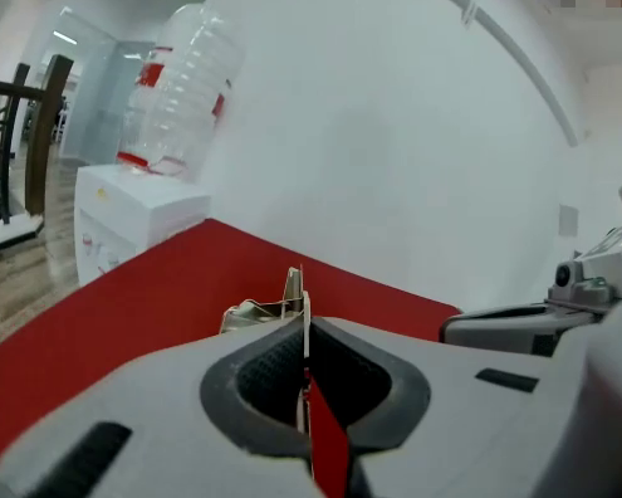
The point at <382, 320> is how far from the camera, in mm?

about 490 mm

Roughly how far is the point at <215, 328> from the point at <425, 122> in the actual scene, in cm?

about 83.0 cm

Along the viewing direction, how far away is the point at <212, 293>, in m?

about 0.325 m

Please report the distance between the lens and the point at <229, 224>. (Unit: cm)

about 61.9 cm

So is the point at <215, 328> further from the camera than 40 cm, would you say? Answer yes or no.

no

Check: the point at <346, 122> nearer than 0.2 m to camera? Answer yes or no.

no

